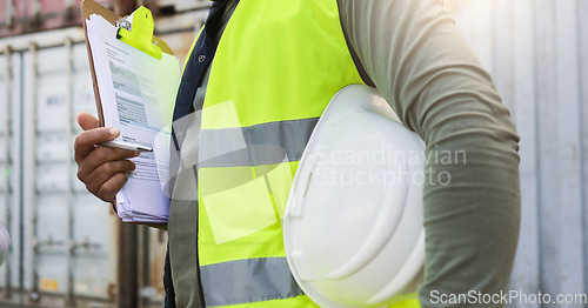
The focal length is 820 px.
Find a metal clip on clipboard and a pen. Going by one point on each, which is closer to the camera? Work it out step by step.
Metal clip on clipboard: pixel (139, 32), depth: about 126.6 cm
Pen: pixel (126, 146), depth: about 113.6 cm
Compare the depths: 113.6 < 126.6
Closer to the camera: pen
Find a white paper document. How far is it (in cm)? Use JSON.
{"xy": [138, 115], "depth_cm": 121.9}
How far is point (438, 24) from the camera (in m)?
0.921
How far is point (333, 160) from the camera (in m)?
0.977
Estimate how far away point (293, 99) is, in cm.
104.2
